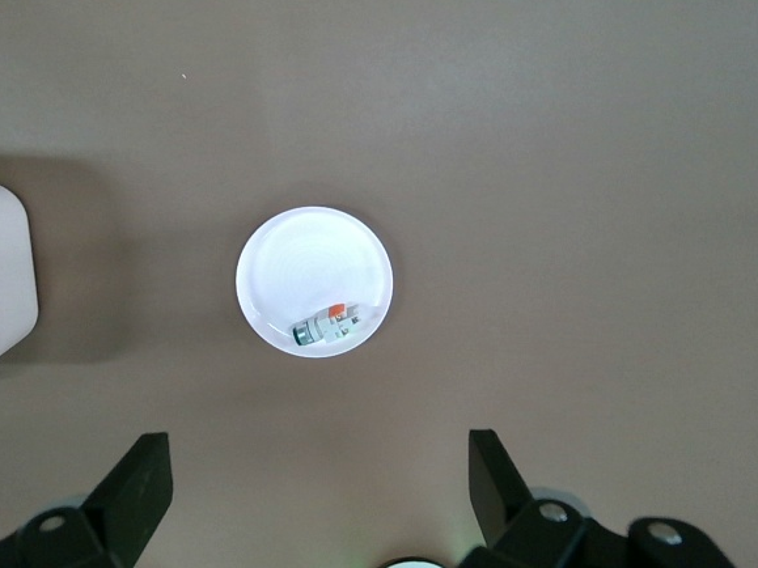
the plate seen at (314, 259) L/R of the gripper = left
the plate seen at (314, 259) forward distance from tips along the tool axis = 44.2 centimeters
